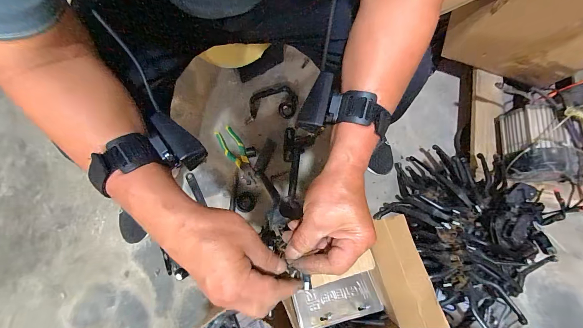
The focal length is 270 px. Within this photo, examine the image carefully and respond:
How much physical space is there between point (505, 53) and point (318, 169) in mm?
551

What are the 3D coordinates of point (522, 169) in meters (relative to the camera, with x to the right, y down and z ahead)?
(0.547, 0.013, 0.643)

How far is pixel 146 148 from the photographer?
0.903 ft

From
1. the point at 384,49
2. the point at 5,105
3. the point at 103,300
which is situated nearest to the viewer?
the point at 384,49

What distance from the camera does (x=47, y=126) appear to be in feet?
0.850

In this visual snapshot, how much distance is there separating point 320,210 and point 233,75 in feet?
2.332

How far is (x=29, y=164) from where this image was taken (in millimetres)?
805

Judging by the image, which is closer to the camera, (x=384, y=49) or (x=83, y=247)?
(x=384, y=49)

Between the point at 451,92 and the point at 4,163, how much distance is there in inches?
54.49

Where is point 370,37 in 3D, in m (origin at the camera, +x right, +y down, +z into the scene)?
(0.088, -0.141, 0.302)

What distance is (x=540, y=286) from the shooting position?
0.751 metres

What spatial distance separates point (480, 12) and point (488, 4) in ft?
0.079

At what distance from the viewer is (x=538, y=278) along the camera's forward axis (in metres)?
0.755

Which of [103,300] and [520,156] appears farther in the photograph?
[103,300]

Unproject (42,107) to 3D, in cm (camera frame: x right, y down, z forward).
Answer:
(-23.2, -5.3, 25.3)

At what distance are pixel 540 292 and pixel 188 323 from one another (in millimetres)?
957

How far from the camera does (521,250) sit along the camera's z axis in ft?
1.788

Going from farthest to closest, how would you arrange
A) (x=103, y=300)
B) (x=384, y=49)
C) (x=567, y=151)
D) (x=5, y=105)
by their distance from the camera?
1. (x=5, y=105)
2. (x=103, y=300)
3. (x=567, y=151)
4. (x=384, y=49)

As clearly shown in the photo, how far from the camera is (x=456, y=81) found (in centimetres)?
87.3

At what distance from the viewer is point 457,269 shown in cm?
58.3

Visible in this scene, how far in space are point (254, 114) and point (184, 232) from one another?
2.064 ft

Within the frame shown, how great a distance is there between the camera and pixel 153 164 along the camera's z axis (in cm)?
26.5

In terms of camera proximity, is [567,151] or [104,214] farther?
[104,214]
